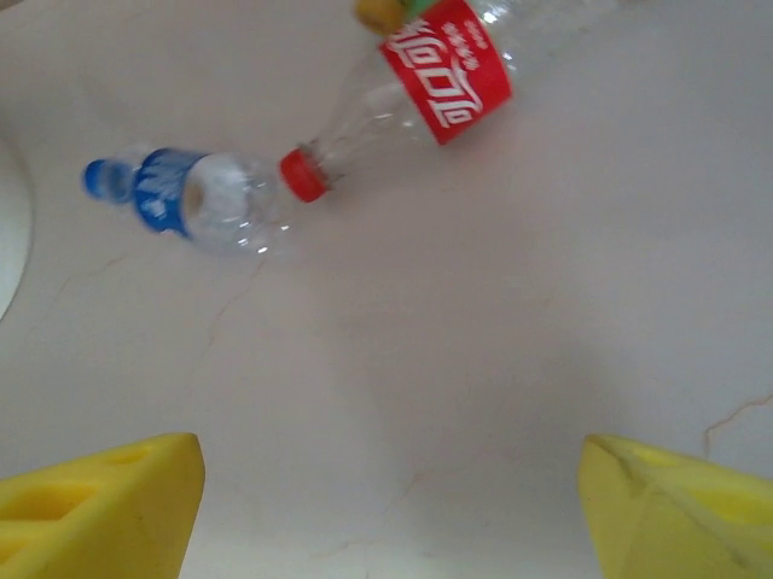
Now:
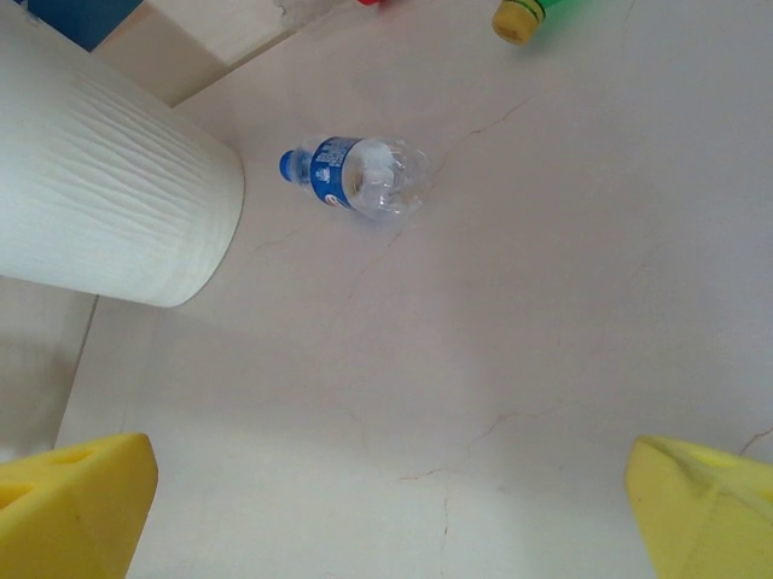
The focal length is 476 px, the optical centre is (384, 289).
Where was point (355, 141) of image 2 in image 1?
[194, 159]
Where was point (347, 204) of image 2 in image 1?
[193, 239]
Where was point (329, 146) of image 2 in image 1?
[158, 167]
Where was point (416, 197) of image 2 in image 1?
[278, 223]
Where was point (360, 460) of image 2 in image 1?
[257, 541]
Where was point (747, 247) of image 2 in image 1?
[637, 287]
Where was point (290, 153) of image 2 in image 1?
[99, 163]
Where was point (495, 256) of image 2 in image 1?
[384, 295]
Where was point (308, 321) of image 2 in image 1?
[159, 378]
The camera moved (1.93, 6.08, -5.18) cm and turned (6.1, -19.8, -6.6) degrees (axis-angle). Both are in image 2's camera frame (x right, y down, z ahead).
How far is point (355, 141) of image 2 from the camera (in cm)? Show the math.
In image 1: (194, 159)
Lens distortion: small
Corrected for the turn = (194, 159) rotated by (-6.1, 19.8, 6.6) degrees = (381, 209)
Parallax in y = 209 - 141 = 68 px
Pixels from centre = 209 - 289 = -80 px
Depth = (focal length * move down - pixels from centre * move ahead) / parallax = (476 * 6.08 - (-80) * (-5.18)) / 68 = (2894.08 - 414.4) / 68 = 2479.68 / 68 = 36.5 cm
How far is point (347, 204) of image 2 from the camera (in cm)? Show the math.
In image 1: (193, 239)
Lens distortion: small
Corrected for the turn = (193, 239) rotated by (-6.1, 19.8, 6.6) degrees = (371, 281)
Parallax in y = 281 - 204 = 77 px
Pixels from centre = 281 - 289 = -8 px
Depth = (focal length * move down - pixels from centre * move ahead) / parallax = (476 * 6.08 - (-8) * (-5.18)) / 77 = (2894.08 - 41.44) / 77 = 2852.64 / 77 = 37.0 cm
